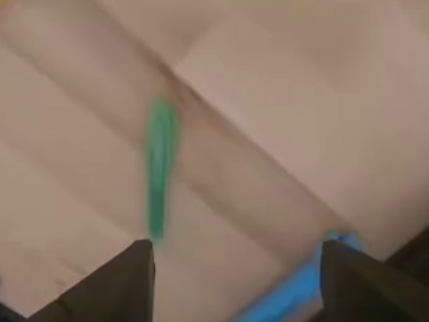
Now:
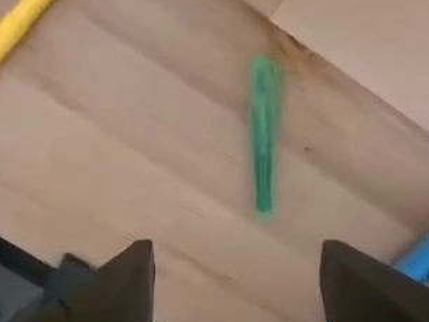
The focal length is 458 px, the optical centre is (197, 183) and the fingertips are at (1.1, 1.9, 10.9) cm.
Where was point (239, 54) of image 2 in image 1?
[142, 96]
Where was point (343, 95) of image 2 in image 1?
[231, 141]
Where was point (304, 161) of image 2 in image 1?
[193, 195]
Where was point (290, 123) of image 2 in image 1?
[184, 161]
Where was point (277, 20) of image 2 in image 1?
[178, 72]
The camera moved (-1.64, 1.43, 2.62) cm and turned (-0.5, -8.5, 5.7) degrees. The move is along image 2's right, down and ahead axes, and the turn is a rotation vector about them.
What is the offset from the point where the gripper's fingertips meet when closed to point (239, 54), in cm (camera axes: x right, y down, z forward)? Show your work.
Match in image 1: (142, 96)
Lens distortion: small
With the camera's turn undone = (142, 96) rotated by (0.5, 8.5, -5.7) degrees = (202, 95)
Parallax in y = 95 - 54 = 41 px
Pixels from centre = 95 - 183 = -88 px
Depth = (focal length · move down - pixels from centre · move ahead) / parallax = (458 · 1.43 - (-88) · 2.62) / 41 = (654.94 - (-230.56)) / 41 = 885.5 / 41 = 21.6 cm
Right of the camera = (x - centre x) · depth / focal length = (239 - 197) · 21.6 / 458 = 2.0 cm
Down from the camera = (y - centre y) · depth / focal length = (54 - 183) · 21.6 / 458 = -6.1 cm
From the fingertips = (right, down, depth) - fingertips = (2.0, -6.1, 21.6) - (1.1, 1.9, 10.9) = (0.9, -8.0, 10.7) cm
Would the fingertips close on that exact spot? no
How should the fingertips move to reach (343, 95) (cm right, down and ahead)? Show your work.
Match in image 1: (231, 141)
Lens distortion: small
With the camera's turn undone = (231, 141) rotated by (0.5, 8.5, -5.7) degrees = (296, 129)
Parallax in x = 296 - 343 = -47 px
Pixels from centre = 296 - 197 = 99 px
Depth = (focal length · move right - pixels from centre · move ahead) / parallax = (458 · (-1.64) - 99 · 2.62) / (-47) = (-751.12 - 259.38) / (-47) = -1010.5 / (-47) = 21.5 cm
Right of the camera = (x - centre x) · depth / focal length = (343 - 197) · 21.5 / 458 = 6.9 cm
Down from the camera = (y - centre y) · depth / focal length = (95 - 183) · 21.5 / 458 = -4.1 cm
From the fingertips = (right, down, depth) - fingertips = (6.9, -4.1, 21.5) - (1.1, 1.9, 10.9) = (5.8, -6.0, 10.6) cm
Would the fingertips close on that exact spot? no
